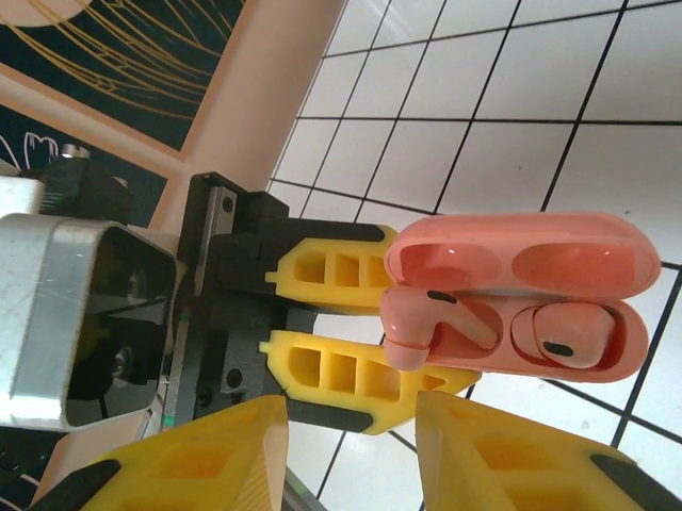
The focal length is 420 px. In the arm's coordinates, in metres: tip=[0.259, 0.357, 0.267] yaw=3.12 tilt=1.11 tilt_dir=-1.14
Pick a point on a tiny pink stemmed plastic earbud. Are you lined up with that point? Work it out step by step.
Tiny pink stemmed plastic earbud: pixel (410, 311)
Spot straight below the gripper: (618, 449)
Gap right in the image ≈ 0.011 m (measured in the arm's xy plane; from this camera angle, the point appears left of the landing spot)
Gap up in the image ≈ 0.024 m
Image right, in the arm's axes = (cos(yaw), sin(yaw)) = (cos(3.12), sin(3.12)) = (-1.000, 0.022)
Image up, in the arm's axes = (-sin(yaw), cos(yaw)) = (-0.022, -1.000)
Move = gap right × image right + gap up × image up = 0.011 × (-1.000, 0.022) + 0.024 × (-0.022, -1.000) = (-0.012, -0.024) m
New position = tip + move = (0.259, 0.357) + (-0.012, -0.024) = (0.247, 0.333) m
Length of the move = √((-0.012)² + (-0.024)²) = 0.027 m
Lined up (within 0.02 m)? 0.027 ≥ 0.02, so no
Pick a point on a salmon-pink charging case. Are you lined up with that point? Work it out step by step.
Salmon-pink charging case: pixel (507, 265)
Spot straight below the gripper: (618, 449)
Gap right in the image ≈ 0.034 m (measured in the arm's xy plane; from this camera angle, the point appears left of the landing spot)
Gap up in the image ≈ 0.032 m
Image right, in the arm's axes = (cos(yaw), sin(yaw)) = (cos(3.12), sin(3.12)) = (-1.000, 0.022)
Image up, in the arm's axes = (-sin(yaw), cos(yaw)) = (-0.022, -1.000)
Move = gap right × image right + gap up × image up = 0.034 × (-1.000, 0.022) + 0.032 × (-0.022, -1.000) = (-0.035, -0.031) m
New position = tip + move = (0.259, 0.357) + (-0.035, -0.031) = (0.224, 0.326) m
Length of the move = √((-0.035)² + (-0.031)²) = 0.047 m
Lined up (within 0.02 m)? 0.047 ≥ 0.02, so no
